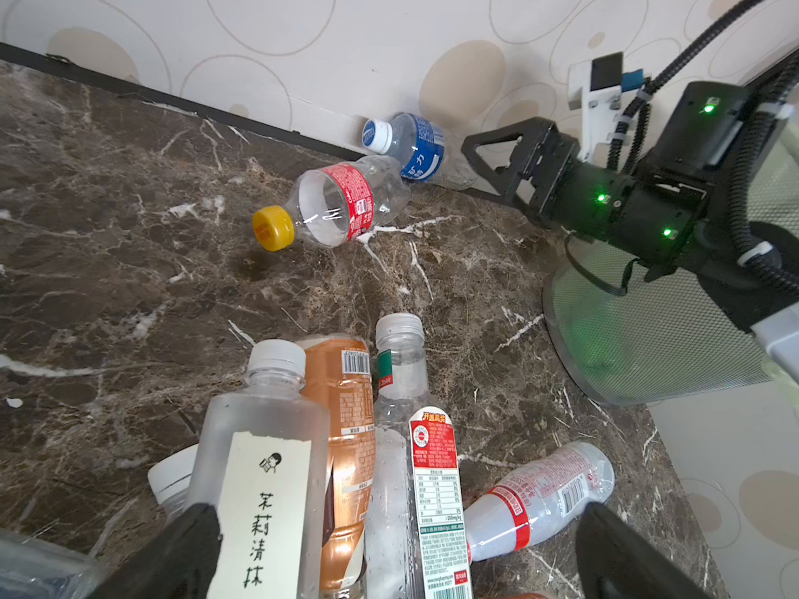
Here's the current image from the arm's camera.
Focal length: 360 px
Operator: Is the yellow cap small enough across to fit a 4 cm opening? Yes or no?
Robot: yes
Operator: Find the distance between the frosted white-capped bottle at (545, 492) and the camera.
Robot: 30.9 cm
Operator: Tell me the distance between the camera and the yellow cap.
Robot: 26.3 cm
